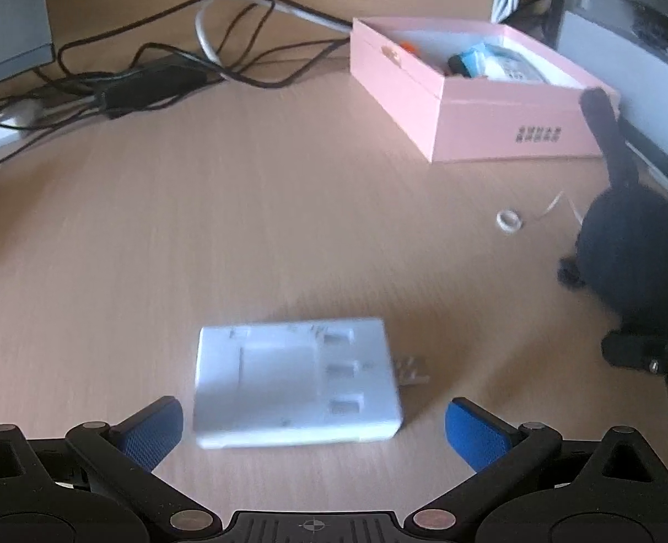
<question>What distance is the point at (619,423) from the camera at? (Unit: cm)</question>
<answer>15.8 cm, roughly.</answer>
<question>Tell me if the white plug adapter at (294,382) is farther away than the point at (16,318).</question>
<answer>nope</answer>
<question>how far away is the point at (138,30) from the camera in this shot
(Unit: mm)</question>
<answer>About 364 mm from the camera.</answer>
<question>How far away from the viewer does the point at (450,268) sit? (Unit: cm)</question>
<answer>About 22.2 cm.</answer>
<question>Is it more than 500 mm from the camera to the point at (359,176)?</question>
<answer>nope</answer>
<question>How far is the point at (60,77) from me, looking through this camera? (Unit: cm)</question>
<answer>Close to 36.4 cm.</answer>
